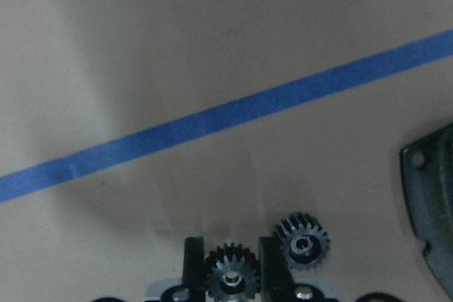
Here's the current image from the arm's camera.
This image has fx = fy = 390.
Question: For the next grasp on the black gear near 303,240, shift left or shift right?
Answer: Right, no doubt.

